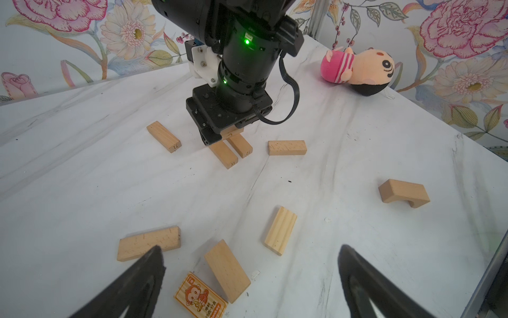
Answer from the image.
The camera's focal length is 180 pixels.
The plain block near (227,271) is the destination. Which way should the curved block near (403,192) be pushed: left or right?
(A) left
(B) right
A
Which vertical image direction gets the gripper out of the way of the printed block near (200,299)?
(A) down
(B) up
B
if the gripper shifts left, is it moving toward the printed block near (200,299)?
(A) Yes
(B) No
A
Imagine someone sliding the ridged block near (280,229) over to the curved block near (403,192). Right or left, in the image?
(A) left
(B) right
B
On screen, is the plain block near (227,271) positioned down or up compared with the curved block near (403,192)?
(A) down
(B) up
A
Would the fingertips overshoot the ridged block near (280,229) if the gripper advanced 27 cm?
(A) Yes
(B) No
A
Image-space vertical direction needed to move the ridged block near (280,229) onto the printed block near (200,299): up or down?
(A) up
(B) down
B
